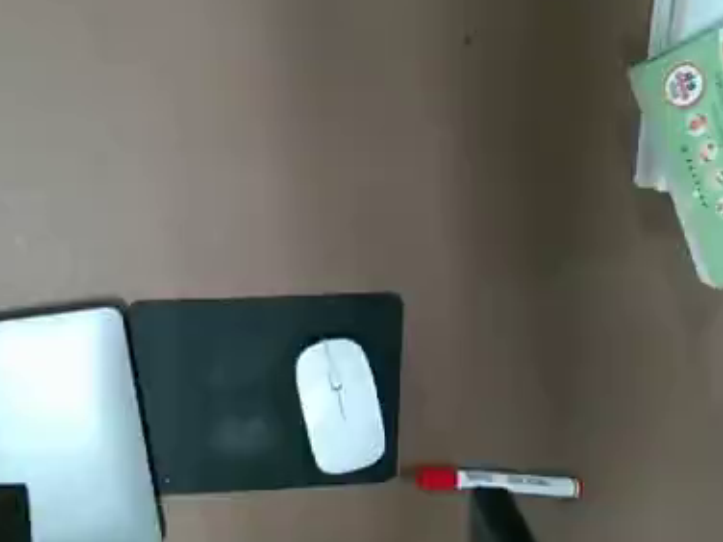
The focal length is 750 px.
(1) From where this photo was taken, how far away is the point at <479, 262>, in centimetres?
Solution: Roughly 58.4 centimetres.
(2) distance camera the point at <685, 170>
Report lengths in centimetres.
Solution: Roughly 54.9 centimetres.
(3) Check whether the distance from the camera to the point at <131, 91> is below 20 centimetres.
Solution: No.
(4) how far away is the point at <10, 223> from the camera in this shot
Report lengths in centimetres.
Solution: Roughly 50.6 centimetres.
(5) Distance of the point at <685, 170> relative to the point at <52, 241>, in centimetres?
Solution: Roughly 45.3 centimetres.
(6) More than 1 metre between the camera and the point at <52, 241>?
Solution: No.
